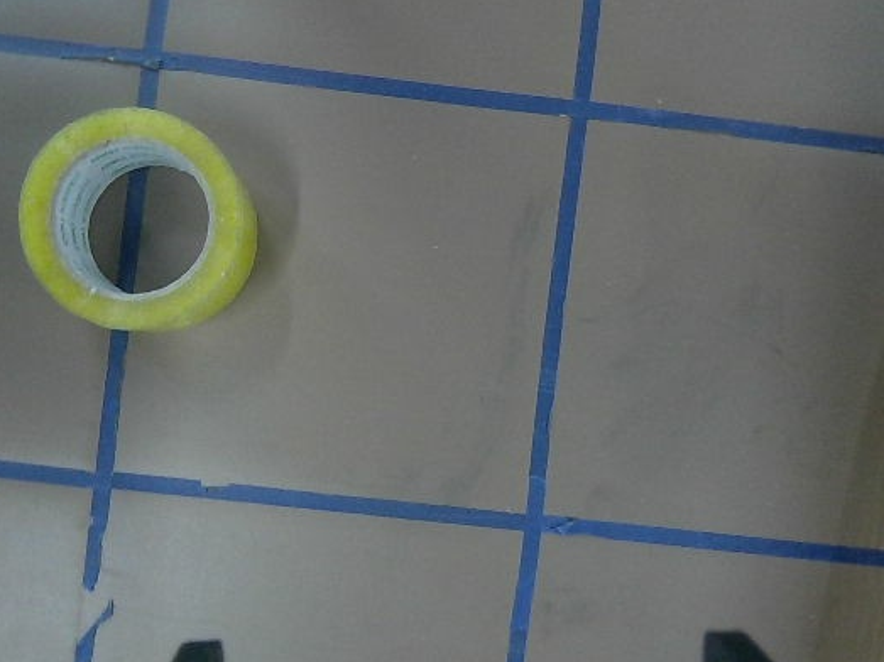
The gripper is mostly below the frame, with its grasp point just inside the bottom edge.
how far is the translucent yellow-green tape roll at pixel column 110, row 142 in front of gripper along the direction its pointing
242mm.
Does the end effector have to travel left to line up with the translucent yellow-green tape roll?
Yes.
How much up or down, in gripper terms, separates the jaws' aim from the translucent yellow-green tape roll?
147mm up.
